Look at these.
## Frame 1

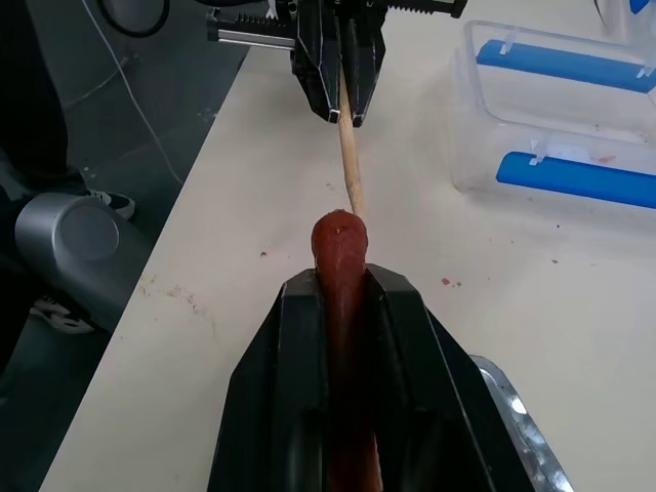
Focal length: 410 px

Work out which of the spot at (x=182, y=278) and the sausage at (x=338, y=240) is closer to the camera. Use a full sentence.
For the spot at (x=182, y=278) versus the sausage at (x=338, y=240), closer to the camera is the sausage at (x=338, y=240).

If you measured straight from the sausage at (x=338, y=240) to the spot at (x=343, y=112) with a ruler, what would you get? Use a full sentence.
The spot at (x=343, y=112) lies at a distance from the sausage at (x=338, y=240) of about 65 millimetres.

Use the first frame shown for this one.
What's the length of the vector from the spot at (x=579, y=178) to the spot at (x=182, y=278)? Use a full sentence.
As the crow flies, the spot at (x=579, y=178) to the spot at (x=182, y=278) is 236 millimetres.

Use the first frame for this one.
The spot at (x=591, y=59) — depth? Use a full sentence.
The spot at (x=591, y=59) appears at a camera distance of 315 millimetres.

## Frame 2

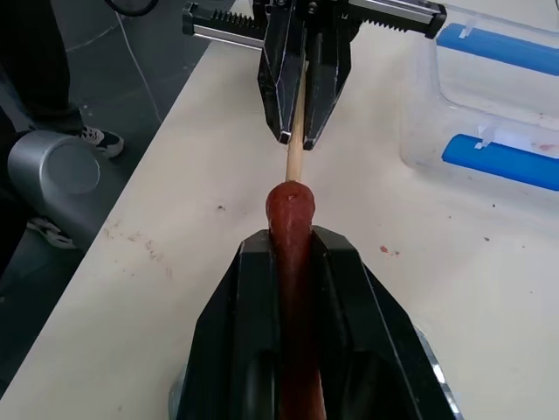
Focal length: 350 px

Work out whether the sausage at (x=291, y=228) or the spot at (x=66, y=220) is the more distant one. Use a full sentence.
Of the sausage at (x=291, y=228) and the spot at (x=66, y=220), the one with the larger depth is the spot at (x=66, y=220).

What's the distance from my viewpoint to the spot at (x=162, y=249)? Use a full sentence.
The estimated depth of the spot at (x=162, y=249) from the camera is 198 millimetres.

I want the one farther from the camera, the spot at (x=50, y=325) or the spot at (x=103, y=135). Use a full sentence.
For the spot at (x=50, y=325) versus the spot at (x=103, y=135), the deeper object is the spot at (x=103, y=135).

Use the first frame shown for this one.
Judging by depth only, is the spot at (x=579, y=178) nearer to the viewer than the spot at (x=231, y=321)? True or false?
false

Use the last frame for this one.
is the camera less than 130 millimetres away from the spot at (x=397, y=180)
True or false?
false

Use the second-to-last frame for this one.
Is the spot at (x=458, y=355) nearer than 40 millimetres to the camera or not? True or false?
false

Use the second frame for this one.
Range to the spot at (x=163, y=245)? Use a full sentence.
From where the picture was taken, the spot at (x=163, y=245) is about 199 millimetres away.

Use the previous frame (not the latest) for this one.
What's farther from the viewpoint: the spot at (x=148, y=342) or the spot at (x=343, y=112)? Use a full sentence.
Comparing the spot at (x=148, y=342) with the spot at (x=343, y=112), the object at greater depth is the spot at (x=148, y=342).

